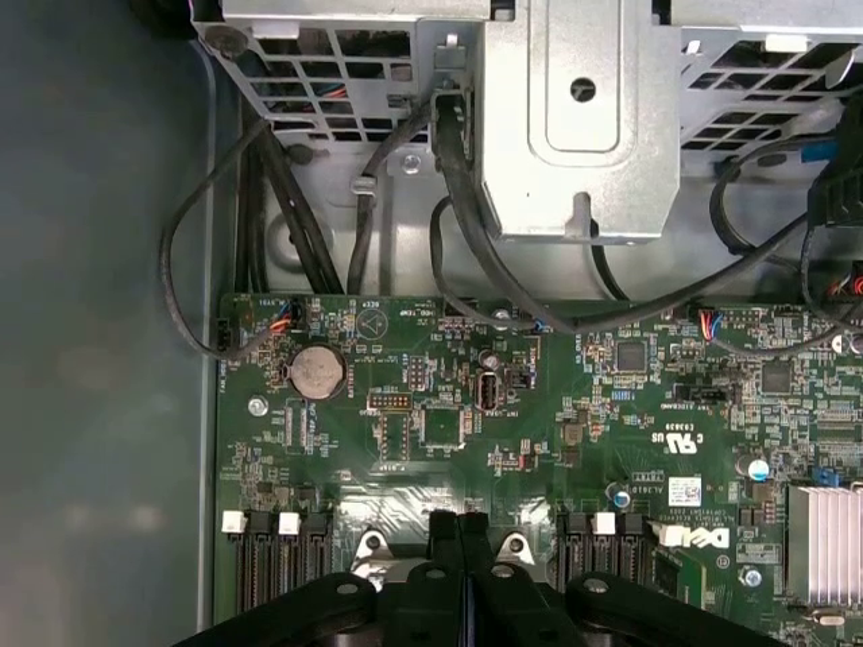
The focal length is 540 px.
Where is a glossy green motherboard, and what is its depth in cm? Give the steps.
Location: (460, 414)
Edges: (217, 454), (850, 481)
Apparent size = √((850 - 217)² + (481 - 454)²) = 634 px
Real size ≈ 25.0 cm
Depth = focal length · real size / apparent size = 540 · 25.0 / 634 = 21.3 cm
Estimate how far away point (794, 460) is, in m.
0.210
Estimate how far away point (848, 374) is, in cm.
21.0
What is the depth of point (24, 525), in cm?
10.9
